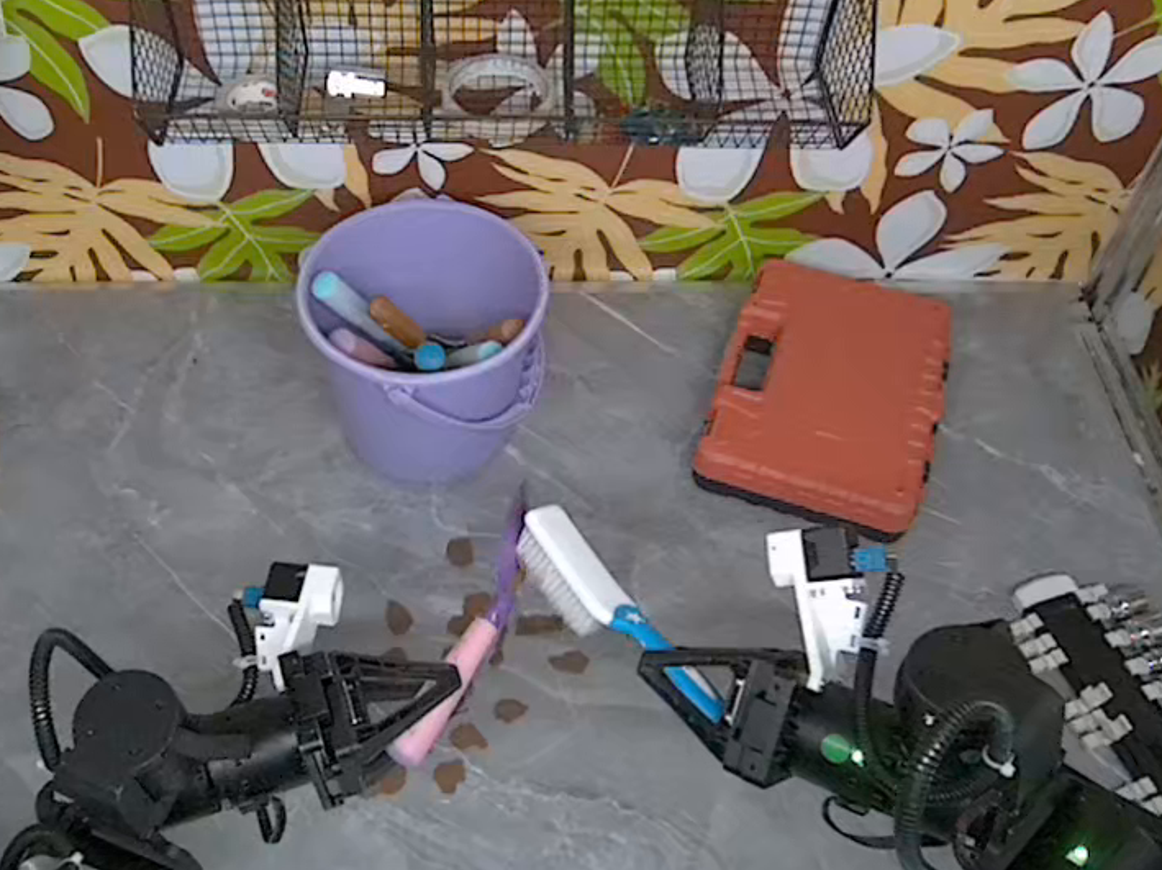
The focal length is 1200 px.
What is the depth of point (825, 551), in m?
0.675
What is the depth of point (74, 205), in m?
1.188
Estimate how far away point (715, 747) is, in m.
0.674
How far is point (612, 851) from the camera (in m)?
0.877
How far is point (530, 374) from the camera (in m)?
1.047
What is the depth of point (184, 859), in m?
0.672
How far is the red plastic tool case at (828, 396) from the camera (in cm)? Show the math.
Endpoints: (714, 367), (941, 424)
Real size ≈ 20.5 cm
Size in pixels = √((941 - 714)² + (424 - 367)²) = 234 px
Distance = focal length × real size / size in pixels = 1200 × 20.5 / 234 = 105.1 cm
